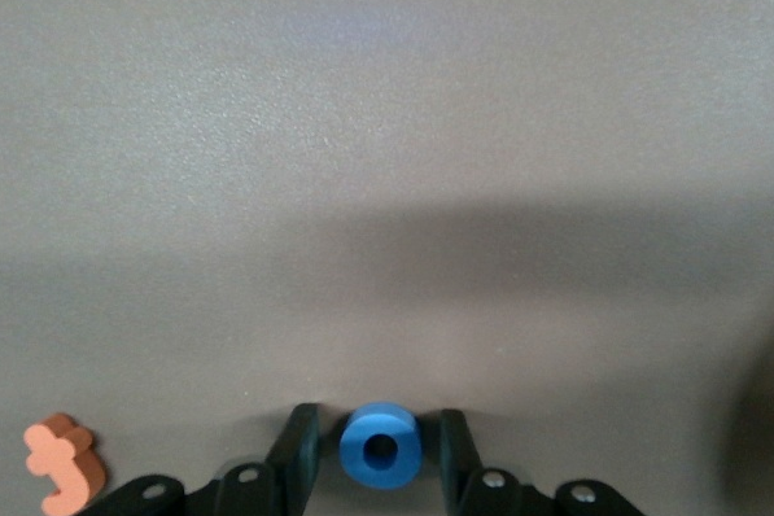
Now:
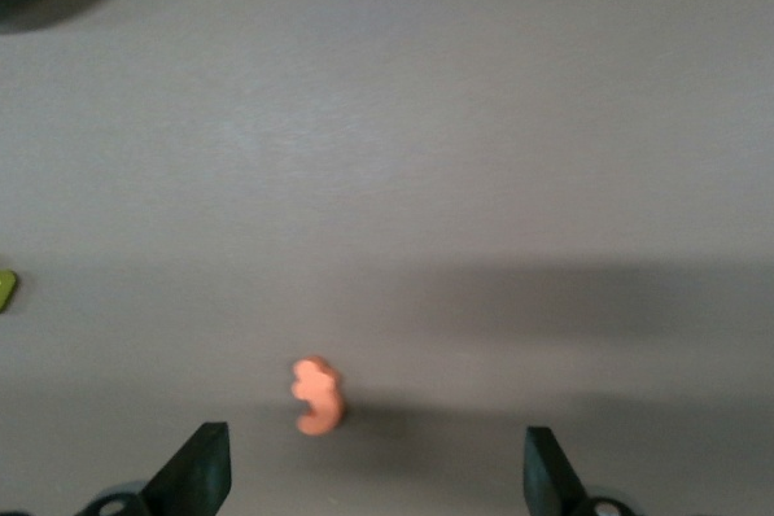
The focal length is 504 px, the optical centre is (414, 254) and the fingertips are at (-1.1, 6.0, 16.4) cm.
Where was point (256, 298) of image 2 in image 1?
out of view
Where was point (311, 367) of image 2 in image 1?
[44, 432]
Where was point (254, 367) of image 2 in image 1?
out of view
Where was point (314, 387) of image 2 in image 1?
[54, 457]
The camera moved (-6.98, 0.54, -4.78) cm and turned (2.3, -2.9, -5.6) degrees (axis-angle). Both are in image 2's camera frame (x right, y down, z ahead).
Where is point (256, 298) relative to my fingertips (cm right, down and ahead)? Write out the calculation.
In image 1: out of view, so can't triangulate
Estimated depth ≈ 21.0 cm
Right of the camera = (x - centre x) · depth / focal length = (256 - 414) · 21.0 / 504 = -6.6 cm
Down from the camera = (y - centre y) · depth / focal length = (298 - 254) · 21.0 / 504 = 1.8 cm
From the fingertips = (right, down, depth) - fingertips = (-6.6, 1.8, 21.0) - (-1.1, 6.0, 16.4) = (-5.5, -4.2, 4.6) cm
Is that point where the fingertips would close? no
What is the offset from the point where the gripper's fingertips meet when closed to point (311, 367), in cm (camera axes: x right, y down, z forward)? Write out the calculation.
In image 1: (44, 432)
Lens distortion: small
Corrected for the turn = (44, 432) rotated by (-2.3, 2.9, 5.6) degrees = (61, 413)
Disparity in x = 61 - 311 = -250 px
Pixels from centre = 61 - 414 = -353 px
Depth = (focal length · move right - pixels from centre · move ahead) / disparity = (504 · (-6.98) - (-353) · (-4.78)) / (-250) = (-3517.92 - 1687.34) / (-250) = -5205.26 / (-250) = 20.8 cm
Right of the camera = (x - centre x) · depth / focal length = (311 - 414) · 20.8 / 504 = -4.3 cm
Down from the camera = (y - centre y) · depth / focal length = (367 - 254) · 20.8 / 504 = 4.7 cm
From the fingertips = (right, down, depth) - fingertips = (-4.3, 4.7, 20.8) - (-1.1, 6.0, 16.4) = (-3.2, -1.3, 4.4) cm
Is that point where the fingertips would close? no
